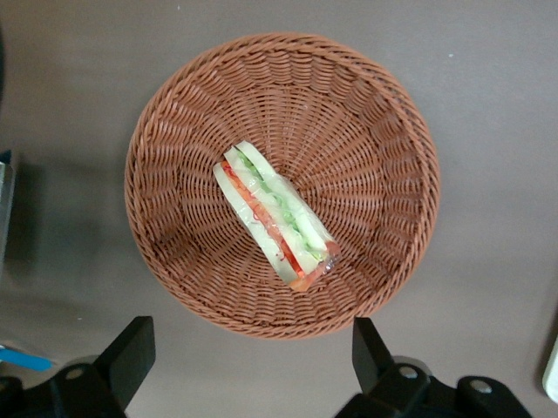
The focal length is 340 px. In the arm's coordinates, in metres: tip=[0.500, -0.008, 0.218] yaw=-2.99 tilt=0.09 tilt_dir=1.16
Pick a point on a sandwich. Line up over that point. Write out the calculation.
Sandwich: pixel (275, 212)
Going straight down, the gripper lands at: (271, 247)
Error right in the image ≈ 0.003 m
Error up in the image ≈ 0.024 m
Image right, in the arm's axes = (cos(yaw), sin(yaw)) = (cos(-2.99), sin(-2.99)) = (-0.989, -0.151)
Image up, in the arm's axes = (-sin(yaw), cos(yaw)) = (0.151, -0.989)
Move = error right × image right + error up × image up = 0.003 × (-0.989, -0.151) + 0.024 × (0.151, -0.989) = (0.001, -0.024) m
New position = tip + move = (0.500, -0.008) + (0.001, -0.024) = (0.501, -0.032) m
Length of the move = √(0.001² + (-0.024)²) = 0.024 m
Lined up to begin with (within 0.02 m)? 0.024 ≥ 0.02, so no
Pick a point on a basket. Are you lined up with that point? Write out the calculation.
Basket: pixel (376, 131)
Going straight down, the gripper lands at: (271, 247)
Error right in the image ≈ 0.097 m
Error up in the image ≈ 0.087 m
Image right, in the arm's axes = (cos(yaw), sin(yaw)) = (cos(-2.99), sin(-2.99)) = (-0.989, -0.151)
Image up, in the arm's axes = (-sin(yaw), cos(yaw)) = (0.151, -0.989)
Move = error right × image right + error up × image up = 0.097 × (-0.989, -0.151) + 0.087 × (0.151, -0.989) = (-0.083, -0.101) m
New position = tip + move = (0.500, -0.008) + (-0.083, -0.101) = (0.417, -0.109) m
Length of the move = √((-0.083)² + (-0.101)²) = 0.131 m
Lined up (within 0.02 m)? 0.131 ≥ 0.02, so no
